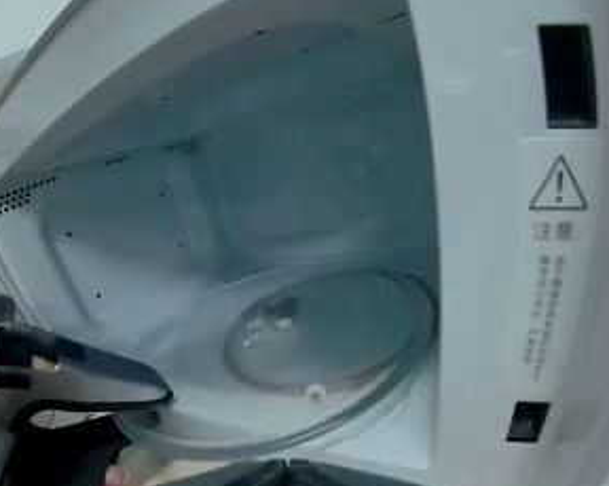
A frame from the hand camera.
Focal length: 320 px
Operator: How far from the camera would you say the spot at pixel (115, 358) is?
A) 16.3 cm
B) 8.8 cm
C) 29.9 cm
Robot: A
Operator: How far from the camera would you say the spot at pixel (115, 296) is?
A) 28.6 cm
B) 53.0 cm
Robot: A
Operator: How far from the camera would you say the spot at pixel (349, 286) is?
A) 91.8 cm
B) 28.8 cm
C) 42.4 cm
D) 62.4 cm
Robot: B
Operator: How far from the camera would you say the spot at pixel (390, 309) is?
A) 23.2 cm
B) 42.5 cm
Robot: A
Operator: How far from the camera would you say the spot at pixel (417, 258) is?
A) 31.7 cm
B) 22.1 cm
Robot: A
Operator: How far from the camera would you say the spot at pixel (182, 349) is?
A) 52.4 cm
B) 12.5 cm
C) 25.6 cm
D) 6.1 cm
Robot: C
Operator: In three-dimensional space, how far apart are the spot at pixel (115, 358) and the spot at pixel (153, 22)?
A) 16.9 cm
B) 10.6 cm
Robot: A
